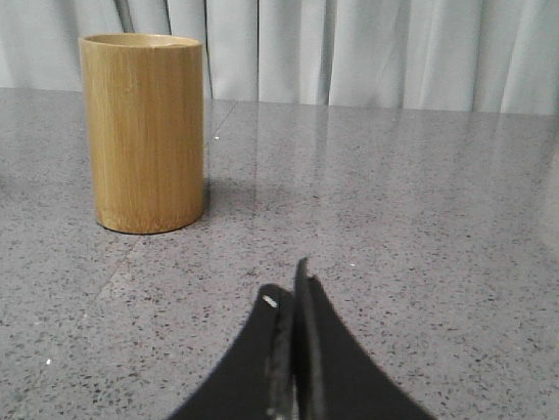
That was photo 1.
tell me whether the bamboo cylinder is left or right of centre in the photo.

Left.

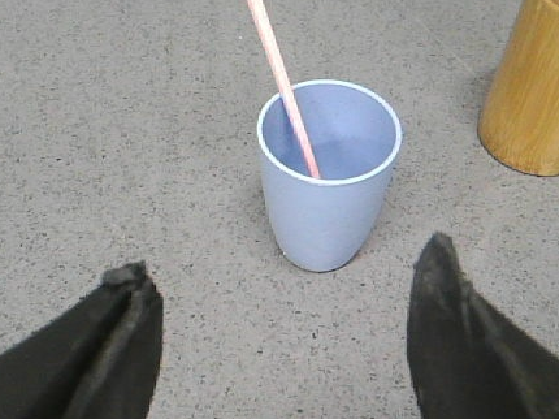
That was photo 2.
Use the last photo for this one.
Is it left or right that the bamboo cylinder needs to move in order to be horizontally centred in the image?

Left.

